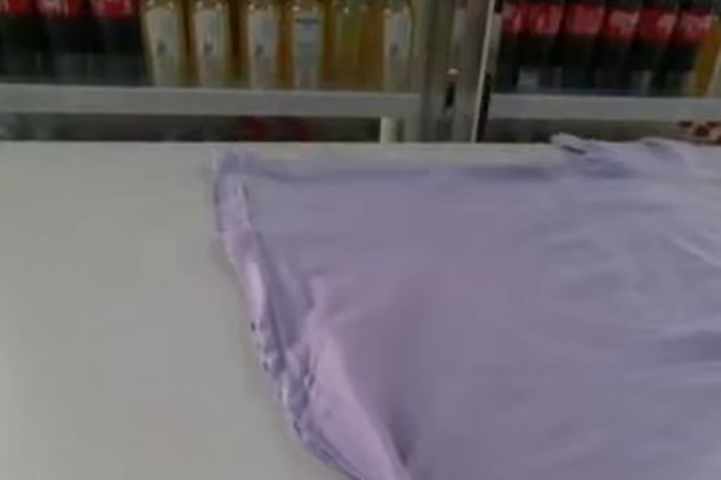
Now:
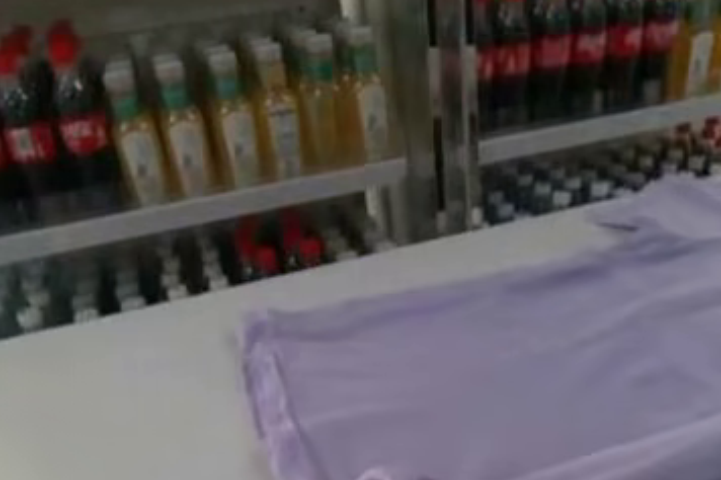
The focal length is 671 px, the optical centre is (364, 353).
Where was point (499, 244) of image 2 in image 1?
[476, 150]
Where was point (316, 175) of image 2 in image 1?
[331, 92]
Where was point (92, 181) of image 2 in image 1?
[112, 48]
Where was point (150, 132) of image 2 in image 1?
[176, 12]
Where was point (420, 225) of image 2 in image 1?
hidden
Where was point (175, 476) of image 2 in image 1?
[108, 256]
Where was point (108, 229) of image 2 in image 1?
[118, 100]
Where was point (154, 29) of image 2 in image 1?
out of view
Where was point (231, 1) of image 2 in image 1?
out of view
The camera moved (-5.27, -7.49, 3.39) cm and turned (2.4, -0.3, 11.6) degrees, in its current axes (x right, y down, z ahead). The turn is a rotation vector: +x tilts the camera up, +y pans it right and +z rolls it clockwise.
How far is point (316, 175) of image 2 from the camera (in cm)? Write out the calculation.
In image 1: (331, 92)
Lens distortion: small
Corrected for the turn = (331, 92) rotated by (-2.4, 0.3, -11.6) degrees = (287, 135)
Shift in y = 135 − 175 = -40 px
Pixels from centre = 135 − 353 = -218 px
Depth = (focal length × move down − pixels from centre × move ahead) ÷ shift = (671 × (-7.49) − (-218) × 3.39) ÷ (-40) = (-5025.79 − (-739.02)) ÷ (-40) = -4286.77 ÷ (-40) = 107.2 cm
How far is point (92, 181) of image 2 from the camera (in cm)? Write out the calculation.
In image 1: (112, 48)
Lens distortion: small
Corrected for the turn = (112, 48) rotated by (-2.4, 0.3, -11.6) degrees = (68, 137)
Shift in y = 137 − 181 = -44 px
Pixels from centre = 137 − 353 = -216 px
Depth = (focal length × move down − pixels from centre × move ahead) ÷ shift = (671 × (-7.49) − (-216) × 3.39) ÷ (-44) = (-5025.79 − (-732.24)) ÷ (-44) = -4293.55 ÷ (-44) = 97.6 cm
